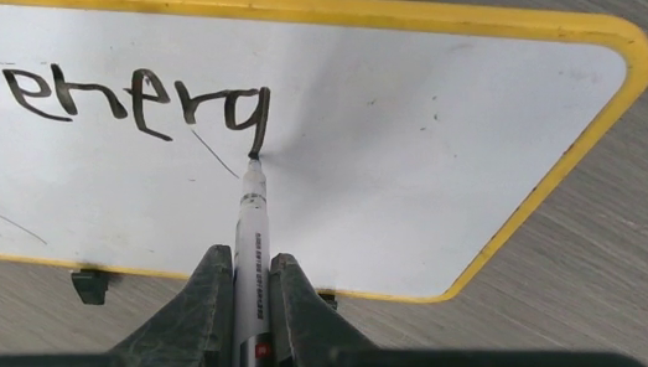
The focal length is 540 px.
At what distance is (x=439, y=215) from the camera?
219mm

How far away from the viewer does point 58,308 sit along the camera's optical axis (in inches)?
13.36

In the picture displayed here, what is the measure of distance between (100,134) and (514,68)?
5.36 inches

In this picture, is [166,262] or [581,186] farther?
[581,186]

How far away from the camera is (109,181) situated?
8.49 inches

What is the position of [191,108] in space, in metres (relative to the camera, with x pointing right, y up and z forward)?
(-0.043, 0.024, 0.169)

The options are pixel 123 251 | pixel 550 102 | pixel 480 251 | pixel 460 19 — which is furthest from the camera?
pixel 123 251

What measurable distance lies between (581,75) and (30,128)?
17.6 cm

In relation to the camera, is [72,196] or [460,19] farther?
[72,196]

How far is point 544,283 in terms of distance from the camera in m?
0.34

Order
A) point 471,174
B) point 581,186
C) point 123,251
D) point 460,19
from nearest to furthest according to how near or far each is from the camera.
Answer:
point 460,19
point 471,174
point 123,251
point 581,186

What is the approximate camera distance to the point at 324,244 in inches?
10.05

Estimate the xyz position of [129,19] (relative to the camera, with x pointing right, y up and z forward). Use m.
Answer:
(-0.051, 0.043, 0.137)

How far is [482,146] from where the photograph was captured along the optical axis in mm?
176

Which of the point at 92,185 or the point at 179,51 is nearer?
the point at 179,51

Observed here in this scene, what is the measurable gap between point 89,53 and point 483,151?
125 mm

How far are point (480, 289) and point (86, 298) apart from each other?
24.1 cm

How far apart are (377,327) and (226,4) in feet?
0.85

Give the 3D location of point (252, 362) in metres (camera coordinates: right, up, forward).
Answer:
(-0.013, -0.033, 0.097)

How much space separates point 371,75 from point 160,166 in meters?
0.09

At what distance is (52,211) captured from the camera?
246mm

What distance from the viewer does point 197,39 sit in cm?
14.2

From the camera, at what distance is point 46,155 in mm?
201
